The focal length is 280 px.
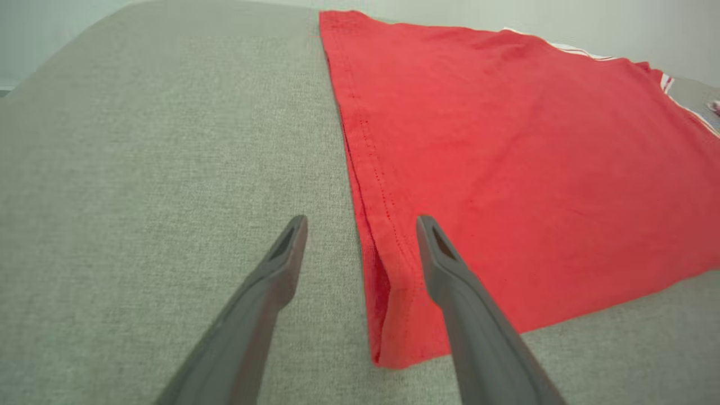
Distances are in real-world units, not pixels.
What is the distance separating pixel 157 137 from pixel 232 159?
50mm

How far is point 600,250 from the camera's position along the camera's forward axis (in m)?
0.16

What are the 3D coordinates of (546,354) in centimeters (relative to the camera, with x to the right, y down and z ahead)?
(9.2, 7.8, 13.0)

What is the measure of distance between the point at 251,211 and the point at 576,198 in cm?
20.3

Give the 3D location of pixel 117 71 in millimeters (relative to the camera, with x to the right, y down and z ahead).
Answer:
(-186, -96, 207)

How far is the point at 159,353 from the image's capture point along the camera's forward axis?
11.0cm

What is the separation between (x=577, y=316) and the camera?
14.0 cm

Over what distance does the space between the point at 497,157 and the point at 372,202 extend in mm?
98

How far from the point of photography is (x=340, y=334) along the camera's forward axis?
0.12m

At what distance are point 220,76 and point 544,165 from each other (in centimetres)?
24.5

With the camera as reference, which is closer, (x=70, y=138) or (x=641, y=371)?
(x=641, y=371)

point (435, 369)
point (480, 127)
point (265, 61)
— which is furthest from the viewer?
point (265, 61)

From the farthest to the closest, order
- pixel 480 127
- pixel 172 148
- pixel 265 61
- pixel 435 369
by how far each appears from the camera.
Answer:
1. pixel 265 61
2. pixel 480 127
3. pixel 172 148
4. pixel 435 369

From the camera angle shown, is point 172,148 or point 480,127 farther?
point 480,127

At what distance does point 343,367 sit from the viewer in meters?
0.12

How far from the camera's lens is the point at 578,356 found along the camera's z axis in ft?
0.43

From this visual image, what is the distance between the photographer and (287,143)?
0.564 ft

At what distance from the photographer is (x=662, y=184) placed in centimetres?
19.6

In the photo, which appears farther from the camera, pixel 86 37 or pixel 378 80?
pixel 86 37

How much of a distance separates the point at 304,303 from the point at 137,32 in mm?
299

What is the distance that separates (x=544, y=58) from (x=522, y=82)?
81 millimetres

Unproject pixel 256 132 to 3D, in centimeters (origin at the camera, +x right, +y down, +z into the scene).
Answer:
(-6.4, -3.9, 17.4)

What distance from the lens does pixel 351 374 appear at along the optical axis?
116 millimetres
